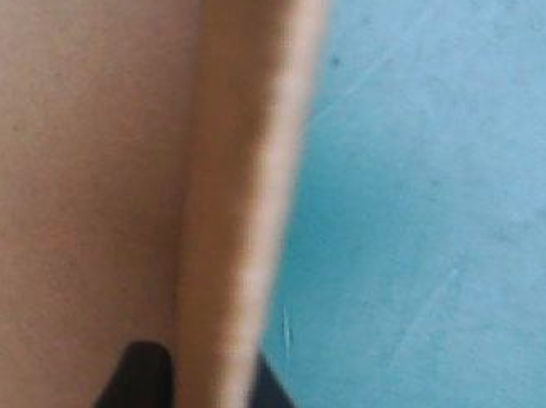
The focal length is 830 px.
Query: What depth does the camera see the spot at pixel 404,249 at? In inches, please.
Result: 6.6
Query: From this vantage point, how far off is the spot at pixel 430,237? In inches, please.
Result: 6.6
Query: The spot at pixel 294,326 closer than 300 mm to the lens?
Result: Yes.
